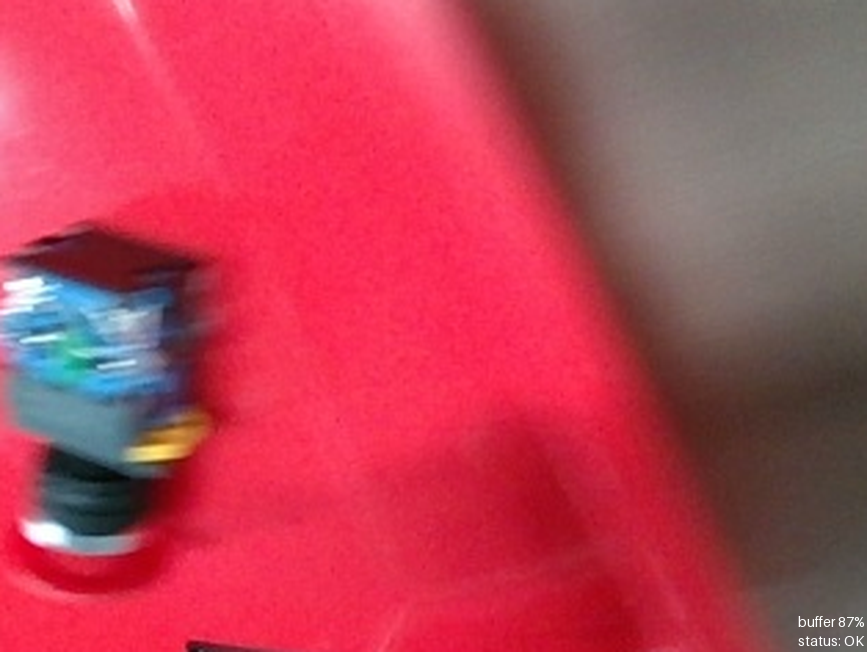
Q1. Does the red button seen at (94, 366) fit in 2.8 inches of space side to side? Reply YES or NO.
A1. YES.

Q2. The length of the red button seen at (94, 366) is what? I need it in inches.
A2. About 2.9 inches.

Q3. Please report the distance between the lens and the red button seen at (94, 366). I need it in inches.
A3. About 8.3 inches.

